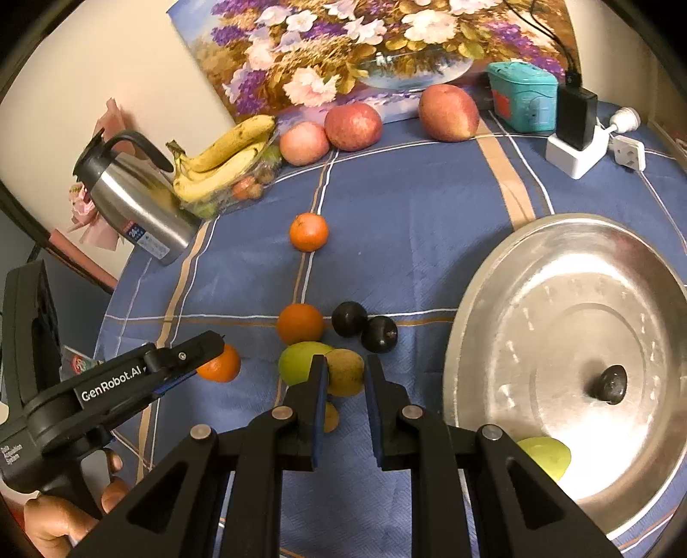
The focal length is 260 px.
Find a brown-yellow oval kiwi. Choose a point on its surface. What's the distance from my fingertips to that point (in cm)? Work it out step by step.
Where the fingertips would meet: at (344, 367), depth: about 12.9 cm
Brown-yellow oval kiwi: at (345, 371), depth: about 11.9 cm
Ahead = object depth - fingertip depth = 11.9 - 12.9 = -1.0 cm
Right of the fingertips: about 0.0 cm
Down from the fingertips: about -0.1 cm
Straight-line distance = sqrt(ahead^2 + right^2 + down^2) = sqrt((-1.0)^2 + 0.0^2 + (-0.1)^2) = 1.0 cm
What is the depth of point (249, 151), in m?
0.321
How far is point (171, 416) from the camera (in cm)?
23.6
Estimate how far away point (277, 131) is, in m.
0.338
